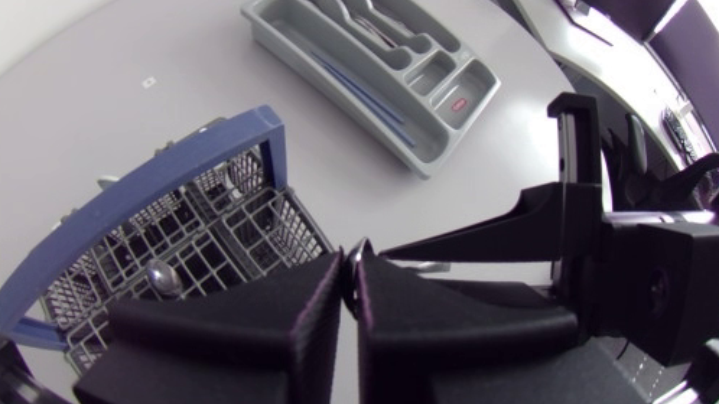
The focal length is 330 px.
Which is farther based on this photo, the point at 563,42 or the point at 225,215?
the point at 563,42

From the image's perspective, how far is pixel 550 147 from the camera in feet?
1.761

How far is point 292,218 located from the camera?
24.4 cm

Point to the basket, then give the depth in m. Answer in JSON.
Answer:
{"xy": [199, 231], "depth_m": 0.209}

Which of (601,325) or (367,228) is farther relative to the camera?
(367,228)

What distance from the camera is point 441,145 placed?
431mm

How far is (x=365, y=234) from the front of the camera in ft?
1.232

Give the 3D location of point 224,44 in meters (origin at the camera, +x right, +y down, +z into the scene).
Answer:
(-0.205, -0.234, 0.421)

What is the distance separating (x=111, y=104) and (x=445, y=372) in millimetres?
479

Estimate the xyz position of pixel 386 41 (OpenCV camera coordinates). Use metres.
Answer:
(0.046, -0.269, 0.502)

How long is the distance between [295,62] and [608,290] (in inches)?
16.88

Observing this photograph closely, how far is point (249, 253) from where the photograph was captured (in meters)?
0.216

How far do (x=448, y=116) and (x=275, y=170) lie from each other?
35.0 centimetres

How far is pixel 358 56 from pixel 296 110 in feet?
0.386

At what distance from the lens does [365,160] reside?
0.411 metres

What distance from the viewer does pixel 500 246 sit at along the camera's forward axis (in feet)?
0.389

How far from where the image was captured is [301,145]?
1.295 feet

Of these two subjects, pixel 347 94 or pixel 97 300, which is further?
pixel 347 94

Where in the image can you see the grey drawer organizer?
(266,20)
